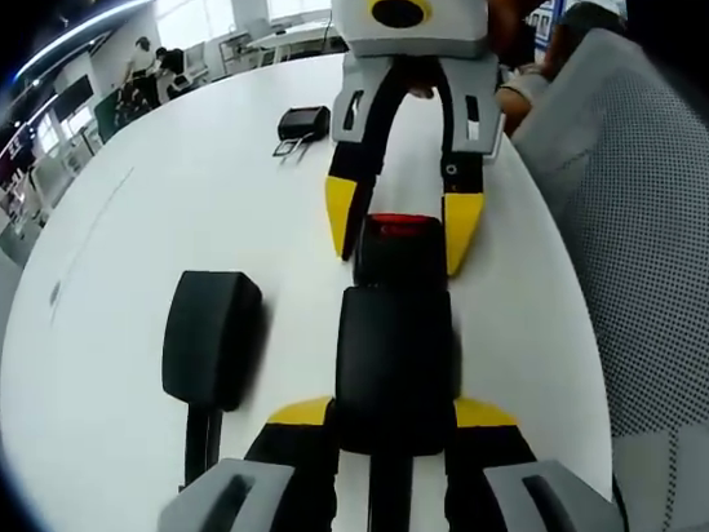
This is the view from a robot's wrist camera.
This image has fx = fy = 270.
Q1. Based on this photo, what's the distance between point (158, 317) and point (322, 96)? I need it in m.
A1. Around 0.317m.

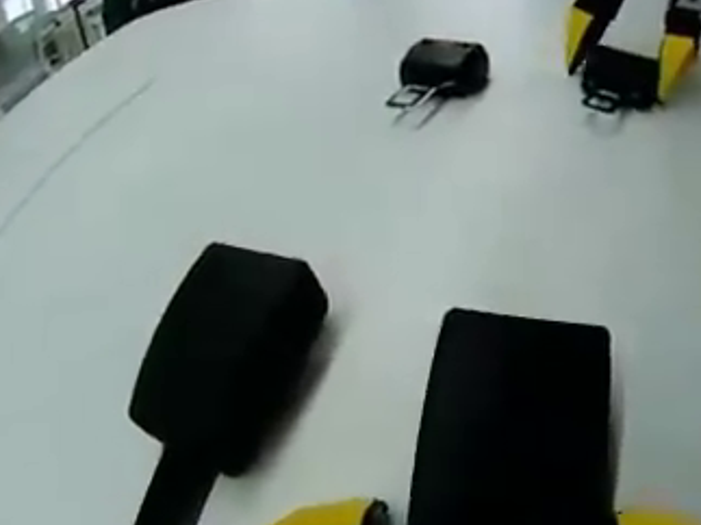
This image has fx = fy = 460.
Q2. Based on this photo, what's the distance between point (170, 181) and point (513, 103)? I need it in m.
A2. Around 0.215m.

